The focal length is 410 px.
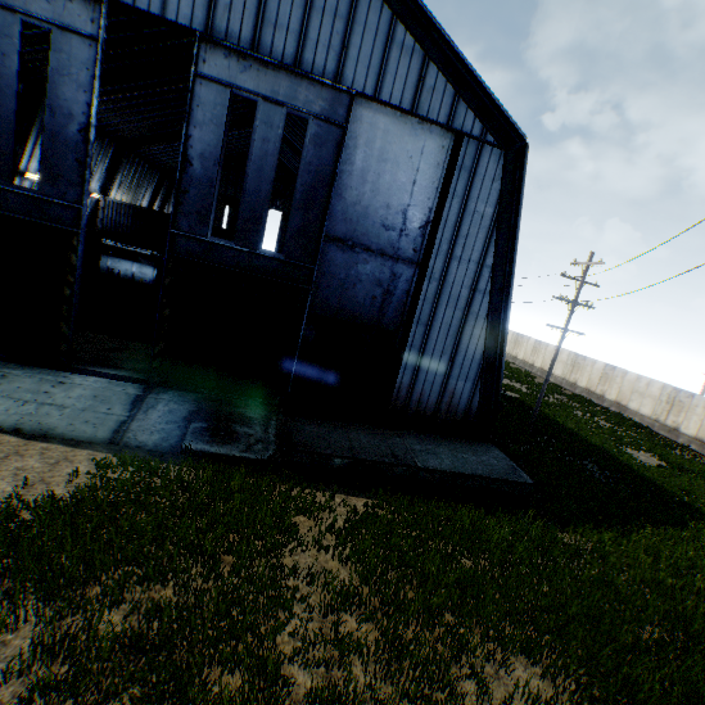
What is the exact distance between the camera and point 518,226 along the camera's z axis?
47.6 feet

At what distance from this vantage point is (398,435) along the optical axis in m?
14.8

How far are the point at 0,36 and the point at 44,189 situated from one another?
3.73m

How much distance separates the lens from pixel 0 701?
5056 mm

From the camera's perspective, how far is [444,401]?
16.1 m

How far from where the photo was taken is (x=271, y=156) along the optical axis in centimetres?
1312

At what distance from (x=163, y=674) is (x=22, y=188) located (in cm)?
1327

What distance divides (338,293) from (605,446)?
57.9 ft

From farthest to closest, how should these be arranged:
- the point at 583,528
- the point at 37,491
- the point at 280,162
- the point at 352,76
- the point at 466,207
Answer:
the point at 280,162 > the point at 466,207 > the point at 352,76 > the point at 583,528 > the point at 37,491

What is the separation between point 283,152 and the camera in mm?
47300

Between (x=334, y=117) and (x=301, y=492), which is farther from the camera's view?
(x=334, y=117)

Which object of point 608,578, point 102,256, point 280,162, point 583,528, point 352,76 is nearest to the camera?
point 608,578

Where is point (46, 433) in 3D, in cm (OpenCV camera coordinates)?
(-784, 211, 1101)

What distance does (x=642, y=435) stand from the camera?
2606cm

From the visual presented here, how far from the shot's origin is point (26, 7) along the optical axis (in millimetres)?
11560

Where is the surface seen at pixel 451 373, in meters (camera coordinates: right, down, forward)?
(3.90, 0.82, 15.83)

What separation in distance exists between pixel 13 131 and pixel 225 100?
228 inches

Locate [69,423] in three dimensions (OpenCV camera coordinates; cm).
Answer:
(-758, 192, 1148)

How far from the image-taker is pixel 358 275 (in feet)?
47.5

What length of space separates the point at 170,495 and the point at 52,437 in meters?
4.36

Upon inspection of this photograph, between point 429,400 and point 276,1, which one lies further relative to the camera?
point 429,400

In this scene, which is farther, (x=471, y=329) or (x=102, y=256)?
(x=102, y=256)

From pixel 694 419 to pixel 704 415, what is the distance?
2.40ft
